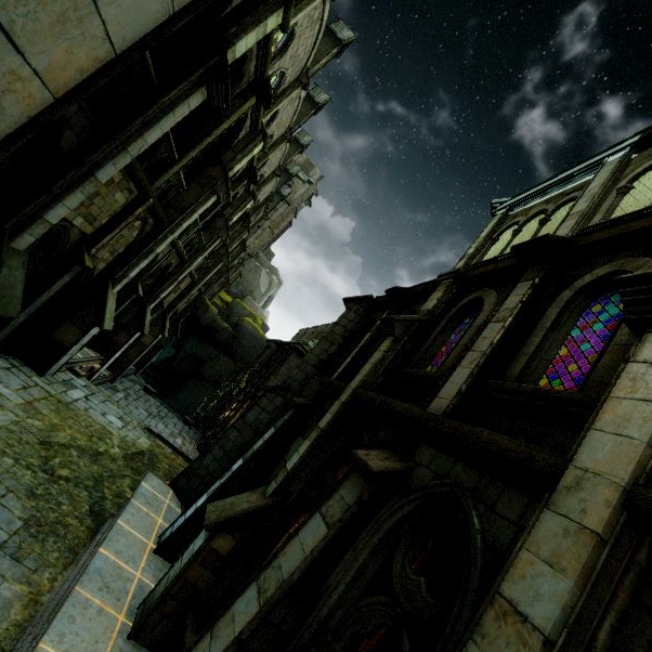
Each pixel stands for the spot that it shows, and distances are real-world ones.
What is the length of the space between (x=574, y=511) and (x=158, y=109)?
375 inches

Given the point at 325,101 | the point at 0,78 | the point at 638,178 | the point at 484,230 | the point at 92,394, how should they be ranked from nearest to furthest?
the point at 0,78, the point at 638,178, the point at 484,230, the point at 92,394, the point at 325,101

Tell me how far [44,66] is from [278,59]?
19.6 meters

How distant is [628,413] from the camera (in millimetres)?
2552

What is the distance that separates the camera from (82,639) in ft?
17.0

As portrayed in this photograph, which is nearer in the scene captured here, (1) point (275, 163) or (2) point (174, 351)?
(1) point (275, 163)

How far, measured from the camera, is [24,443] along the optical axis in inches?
326

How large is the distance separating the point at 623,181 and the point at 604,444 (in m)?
8.31

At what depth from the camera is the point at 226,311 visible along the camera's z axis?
3813cm

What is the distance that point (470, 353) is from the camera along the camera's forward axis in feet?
17.1

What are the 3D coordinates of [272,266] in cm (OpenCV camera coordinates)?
(-885, -972, 5618)

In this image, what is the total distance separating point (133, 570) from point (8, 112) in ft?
26.7

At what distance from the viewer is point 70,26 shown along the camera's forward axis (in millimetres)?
2074

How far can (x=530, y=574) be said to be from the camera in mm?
2318

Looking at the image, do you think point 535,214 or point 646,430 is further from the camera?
point 535,214

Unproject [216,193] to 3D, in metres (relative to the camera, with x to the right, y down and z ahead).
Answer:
(-4.39, -5.29, 13.60)

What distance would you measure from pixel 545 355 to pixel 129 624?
782 centimetres

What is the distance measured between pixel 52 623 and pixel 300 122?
30.7 metres

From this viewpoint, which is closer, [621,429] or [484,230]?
[621,429]

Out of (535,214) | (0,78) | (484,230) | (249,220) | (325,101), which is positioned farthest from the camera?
(325,101)

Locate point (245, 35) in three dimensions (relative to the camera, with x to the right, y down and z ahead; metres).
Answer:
(-1.96, -7.01, 8.16)

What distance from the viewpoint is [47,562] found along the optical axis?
6138 millimetres

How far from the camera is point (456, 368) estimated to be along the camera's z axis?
17.1ft
